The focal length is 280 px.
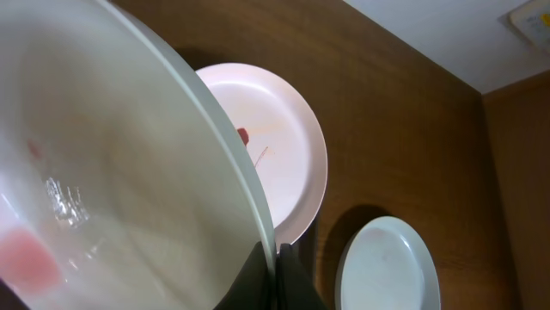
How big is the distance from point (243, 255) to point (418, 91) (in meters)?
0.553

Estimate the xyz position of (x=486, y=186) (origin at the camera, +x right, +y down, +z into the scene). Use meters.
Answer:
(0.456, 0.069, 0.587)

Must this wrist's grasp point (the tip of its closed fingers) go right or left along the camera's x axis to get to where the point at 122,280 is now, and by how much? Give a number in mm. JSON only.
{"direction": "left", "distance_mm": 75}

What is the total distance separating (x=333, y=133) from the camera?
387 millimetres

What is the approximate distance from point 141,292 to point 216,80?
0.192m

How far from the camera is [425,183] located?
47.1 centimetres

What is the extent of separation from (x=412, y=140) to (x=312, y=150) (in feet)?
0.881

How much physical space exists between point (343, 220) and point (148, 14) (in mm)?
326

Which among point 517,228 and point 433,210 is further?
point 517,228

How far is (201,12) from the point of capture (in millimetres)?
327

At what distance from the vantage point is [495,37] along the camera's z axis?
0.537m

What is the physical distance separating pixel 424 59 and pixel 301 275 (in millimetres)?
657

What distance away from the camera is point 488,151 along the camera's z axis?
635 millimetres

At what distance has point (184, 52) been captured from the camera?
0.990ft

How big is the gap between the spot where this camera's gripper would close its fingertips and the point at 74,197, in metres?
0.103

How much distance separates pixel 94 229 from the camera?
13.6 cm

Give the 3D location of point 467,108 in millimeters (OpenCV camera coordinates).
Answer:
(448, -104, 636)

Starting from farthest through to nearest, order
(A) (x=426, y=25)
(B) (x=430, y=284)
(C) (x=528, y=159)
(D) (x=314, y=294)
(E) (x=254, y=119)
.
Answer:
(C) (x=528, y=159), (A) (x=426, y=25), (B) (x=430, y=284), (E) (x=254, y=119), (D) (x=314, y=294)

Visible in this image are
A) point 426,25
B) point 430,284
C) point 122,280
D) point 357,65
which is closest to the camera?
point 122,280

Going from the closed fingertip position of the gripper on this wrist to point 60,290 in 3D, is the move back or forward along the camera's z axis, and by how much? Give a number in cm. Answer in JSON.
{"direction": "forward", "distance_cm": 4.5}

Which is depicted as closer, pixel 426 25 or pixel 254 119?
pixel 254 119

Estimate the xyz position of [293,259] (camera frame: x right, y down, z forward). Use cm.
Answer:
(0.6, 3.0, 7.9)

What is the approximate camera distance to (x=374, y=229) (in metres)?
0.373

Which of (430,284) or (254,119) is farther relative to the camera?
(430,284)

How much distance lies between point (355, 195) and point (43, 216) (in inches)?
13.00

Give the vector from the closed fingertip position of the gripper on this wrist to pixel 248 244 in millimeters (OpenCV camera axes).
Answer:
(-8, -2, 6)

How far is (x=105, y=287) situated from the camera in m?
0.141
